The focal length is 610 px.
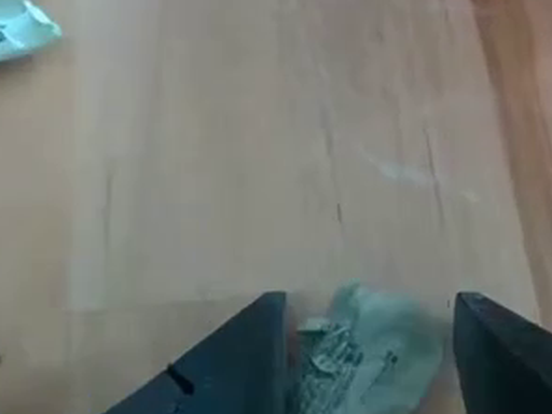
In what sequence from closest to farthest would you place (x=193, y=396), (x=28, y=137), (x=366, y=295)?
(x=193, y=396) → (x=366, y=295) → (x=28, y=137)

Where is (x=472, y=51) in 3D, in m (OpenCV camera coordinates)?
(0.042, -0.033, 0.128)

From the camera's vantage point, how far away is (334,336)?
100mm

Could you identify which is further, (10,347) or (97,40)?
(97,40)

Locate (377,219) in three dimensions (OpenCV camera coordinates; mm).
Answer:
(20, 2, 116)

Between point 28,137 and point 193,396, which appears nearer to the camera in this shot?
point 193,396

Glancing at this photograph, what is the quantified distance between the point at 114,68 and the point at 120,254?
4.0cm

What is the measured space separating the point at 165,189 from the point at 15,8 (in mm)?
48

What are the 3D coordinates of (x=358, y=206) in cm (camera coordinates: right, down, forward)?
(1.6, 0.0, 11.7)

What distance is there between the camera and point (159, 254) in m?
0.116

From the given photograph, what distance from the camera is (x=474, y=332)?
0.094 meters

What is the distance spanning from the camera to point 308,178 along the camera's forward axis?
0.120 metres

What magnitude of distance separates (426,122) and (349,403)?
58mm

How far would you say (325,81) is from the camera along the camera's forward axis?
127mm

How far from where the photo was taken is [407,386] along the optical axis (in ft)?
0.329

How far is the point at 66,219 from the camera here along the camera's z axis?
0.391 feet

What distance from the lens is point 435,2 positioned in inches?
5.22

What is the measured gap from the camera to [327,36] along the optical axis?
0.131 meters

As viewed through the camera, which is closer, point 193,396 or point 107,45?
point 193,396

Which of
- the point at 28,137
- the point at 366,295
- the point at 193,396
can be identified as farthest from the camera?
the point at 28,137

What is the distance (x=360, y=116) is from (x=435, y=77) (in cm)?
1.9
